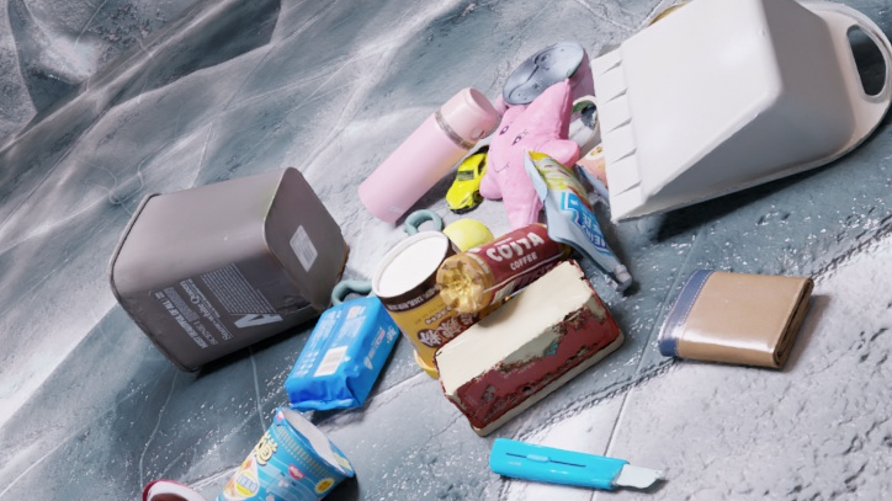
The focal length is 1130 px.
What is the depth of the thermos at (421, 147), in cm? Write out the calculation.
Edge pixels: (369, 213), (487, 99)
Real size parallel to the image plane ≈ 20.6 cm
Size in pixels = √((487 - 369)² + (213 - 99)²) = 164 px
Depth = focal length × real size / size in pixels = 1130 × 20.6 / 164 = 141.9 cm
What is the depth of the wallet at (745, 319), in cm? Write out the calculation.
Edge pixels: (670, 310), (801, 324)
Real size parallel to the image plane ≈ 11.1 cm
Size in pixels = √((801 - 670)² + (324 - 310)²) = 132 px
Depth = focal length × real size / size in pixels = 1130 × 11.1 / 132 = 95.0 cm
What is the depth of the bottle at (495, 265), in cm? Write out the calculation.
Edge pixels: (443, 302), (548, 232)
Real size parallel to the image plane ≈ 12.4 cm
Size in pixels = √((548 - 443)² + (302 - 232)²) = 126 px
Depth = focal length × real size / size in pixels = 1130 × 12.4 / 126 = 111.2 cm
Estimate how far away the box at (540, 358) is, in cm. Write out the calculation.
Edge pixels: (446, 399), (600, 296)
Real size parallel to the image plane ≈ 17.2 cm
Size in pixels = √((600 - 446)² + (399 - 296)²) = 185 px
Depth = focal length × real size / size in pixels = 1130 × 17.2 / 185 = 105.1 cm
